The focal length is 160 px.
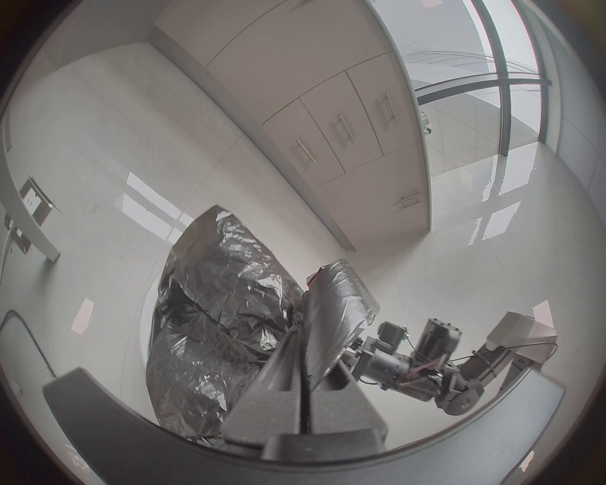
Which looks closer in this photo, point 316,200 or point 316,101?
point 316,101

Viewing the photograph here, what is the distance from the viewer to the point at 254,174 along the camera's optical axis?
2.327ft

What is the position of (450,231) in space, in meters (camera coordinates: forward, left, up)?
(1.005, -1.158, 0.089)

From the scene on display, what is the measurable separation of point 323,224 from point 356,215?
27.3 centimetres

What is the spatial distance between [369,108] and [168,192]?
0.81 metres

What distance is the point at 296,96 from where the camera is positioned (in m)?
0.54

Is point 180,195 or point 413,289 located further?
point 413,289

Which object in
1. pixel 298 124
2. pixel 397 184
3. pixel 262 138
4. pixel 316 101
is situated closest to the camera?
pixel 316 101

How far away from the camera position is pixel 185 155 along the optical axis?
1.383 feet

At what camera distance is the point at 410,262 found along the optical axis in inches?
43.79

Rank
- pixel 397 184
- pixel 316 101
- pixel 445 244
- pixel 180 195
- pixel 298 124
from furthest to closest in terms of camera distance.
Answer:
pixel 445 244 → pixel 397 184 → pixel 298 124 → pixel 316 101 → pixel 180 195

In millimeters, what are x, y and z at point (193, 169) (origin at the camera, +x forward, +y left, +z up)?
(441, 353, 239)

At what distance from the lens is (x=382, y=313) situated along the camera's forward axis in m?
1.06

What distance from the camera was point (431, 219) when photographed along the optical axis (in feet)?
3.38

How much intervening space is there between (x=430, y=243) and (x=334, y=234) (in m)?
0.79

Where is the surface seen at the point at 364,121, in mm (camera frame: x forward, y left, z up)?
(604, -275, 544)

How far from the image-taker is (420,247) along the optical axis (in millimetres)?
1116

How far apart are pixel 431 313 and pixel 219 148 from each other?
4.871 feet

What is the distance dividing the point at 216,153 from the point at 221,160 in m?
0.04

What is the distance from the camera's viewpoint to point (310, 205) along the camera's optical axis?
3.672 ft

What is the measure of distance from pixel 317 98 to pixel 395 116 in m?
0.36

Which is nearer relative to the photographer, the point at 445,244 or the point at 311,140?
the point at 311,140

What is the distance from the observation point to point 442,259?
0.97 meters
